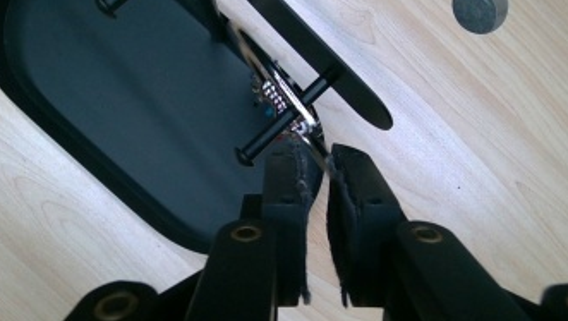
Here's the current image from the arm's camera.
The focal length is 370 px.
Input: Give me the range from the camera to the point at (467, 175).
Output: 32.5 centimeters
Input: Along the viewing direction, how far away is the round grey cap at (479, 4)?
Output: 32.4 centimeters
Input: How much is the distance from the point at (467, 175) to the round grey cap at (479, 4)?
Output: 15.0 centimeters
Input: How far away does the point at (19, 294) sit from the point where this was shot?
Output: 30.4 centimeters
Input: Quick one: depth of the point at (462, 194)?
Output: 32.5 centimeters
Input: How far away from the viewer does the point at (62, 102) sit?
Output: 30.4 centimeters
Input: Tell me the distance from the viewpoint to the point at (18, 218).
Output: 30.3 centimeters
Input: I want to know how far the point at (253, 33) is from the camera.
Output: 31.4 centimeters
